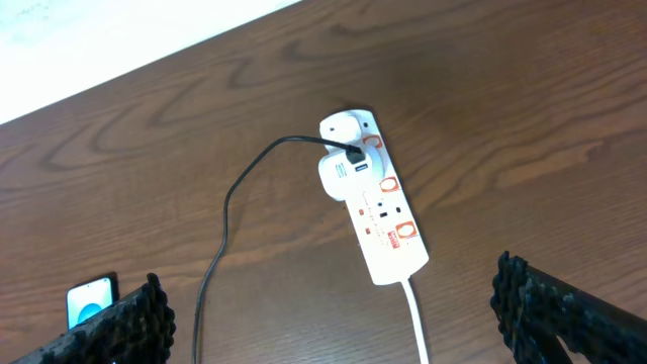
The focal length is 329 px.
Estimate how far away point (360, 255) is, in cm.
38.4
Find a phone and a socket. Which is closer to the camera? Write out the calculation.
Phone: pixel (92, 299), depth ≈ 43.4 cm
Socket: pixel (376, 214), depth ≈ 36.5 cm
Compare the depths: 36.5 < 43.4
Closer: socket
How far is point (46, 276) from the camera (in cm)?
46.7
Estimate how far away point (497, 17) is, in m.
0.418
